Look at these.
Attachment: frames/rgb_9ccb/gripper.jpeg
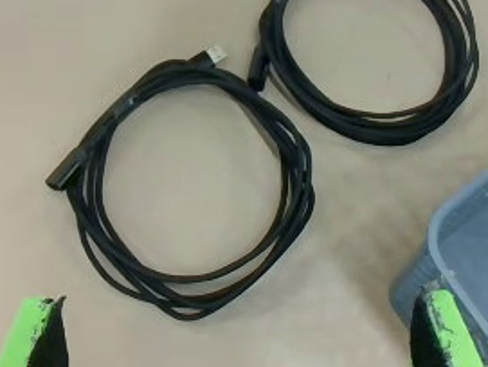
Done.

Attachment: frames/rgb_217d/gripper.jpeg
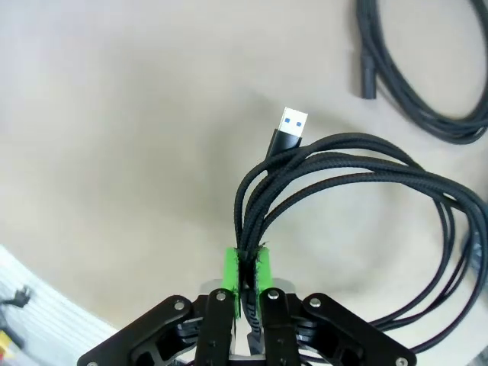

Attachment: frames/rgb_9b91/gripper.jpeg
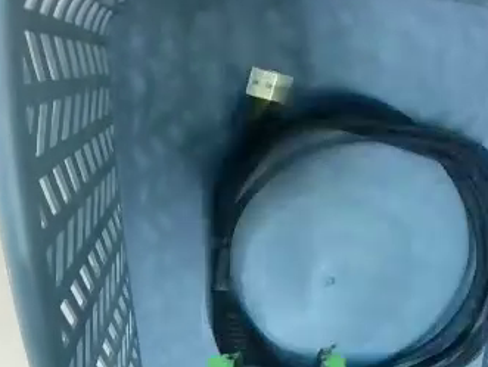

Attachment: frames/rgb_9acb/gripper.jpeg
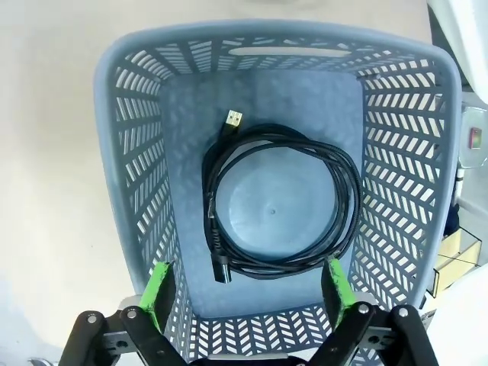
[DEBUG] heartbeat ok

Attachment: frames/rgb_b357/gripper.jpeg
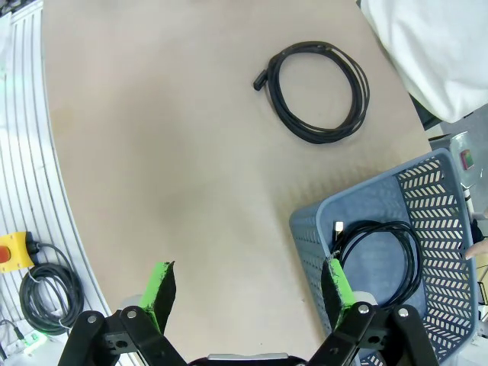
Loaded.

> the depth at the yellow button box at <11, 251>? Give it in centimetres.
39.1 cm
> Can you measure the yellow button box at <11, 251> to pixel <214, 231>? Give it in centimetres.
42.1 cm
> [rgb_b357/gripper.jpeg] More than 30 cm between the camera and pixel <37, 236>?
yes
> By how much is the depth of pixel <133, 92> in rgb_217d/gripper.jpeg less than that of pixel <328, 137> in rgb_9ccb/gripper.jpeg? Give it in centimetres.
28.8 cm
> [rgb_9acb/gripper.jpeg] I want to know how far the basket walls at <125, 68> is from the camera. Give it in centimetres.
12.8 cm
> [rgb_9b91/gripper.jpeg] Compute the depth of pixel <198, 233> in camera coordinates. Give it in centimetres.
25.2 cm
